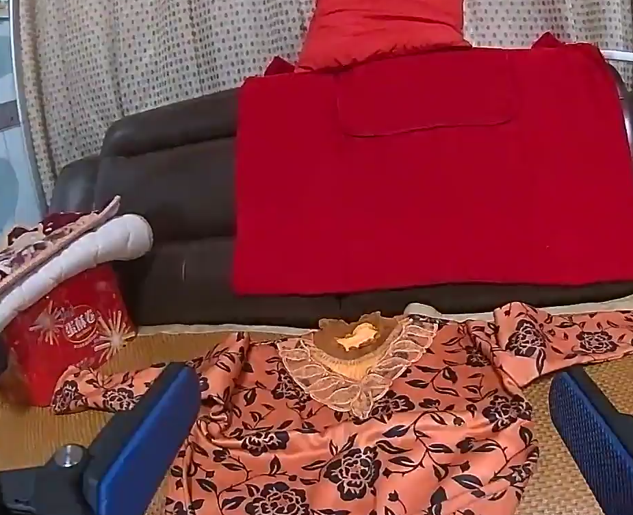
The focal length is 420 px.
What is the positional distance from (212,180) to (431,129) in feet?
1.665

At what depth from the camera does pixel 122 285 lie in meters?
0.956

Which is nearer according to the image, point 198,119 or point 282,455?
point 282,455

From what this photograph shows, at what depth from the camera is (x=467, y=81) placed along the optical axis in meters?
0.805

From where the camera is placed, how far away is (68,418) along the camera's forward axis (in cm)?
61.5

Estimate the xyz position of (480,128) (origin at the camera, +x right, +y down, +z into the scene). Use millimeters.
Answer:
(331, -264, 786)

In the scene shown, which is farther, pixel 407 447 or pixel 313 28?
pixel 313 28

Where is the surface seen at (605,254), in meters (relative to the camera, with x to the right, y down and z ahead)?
(0.561, -0.001, 0.687)

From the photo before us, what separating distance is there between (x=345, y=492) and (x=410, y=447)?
9.1cm

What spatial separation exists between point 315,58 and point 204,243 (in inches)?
20.20

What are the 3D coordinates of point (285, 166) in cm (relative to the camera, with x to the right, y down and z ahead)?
(-7.0, -19.7, 90.4)

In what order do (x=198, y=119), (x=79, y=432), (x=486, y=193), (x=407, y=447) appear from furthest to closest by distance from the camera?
1. (x=198, y=119)
2. (x=486, y=193)
3. (x=79, y=432)
4. (x=407, y=447)

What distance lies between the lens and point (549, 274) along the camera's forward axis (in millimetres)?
718

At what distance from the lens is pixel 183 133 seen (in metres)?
1.014

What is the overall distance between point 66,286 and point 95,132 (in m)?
0.745

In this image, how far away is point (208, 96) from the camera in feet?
3.365

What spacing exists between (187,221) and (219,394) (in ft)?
1.697

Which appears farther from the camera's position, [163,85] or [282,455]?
[163,85]

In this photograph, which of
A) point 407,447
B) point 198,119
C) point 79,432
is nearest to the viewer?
point 407,447

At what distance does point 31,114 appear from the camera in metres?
1.176

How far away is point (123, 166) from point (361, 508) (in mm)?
1021

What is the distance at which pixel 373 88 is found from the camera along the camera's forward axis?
0.869 metres

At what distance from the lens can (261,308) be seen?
0.880 metres
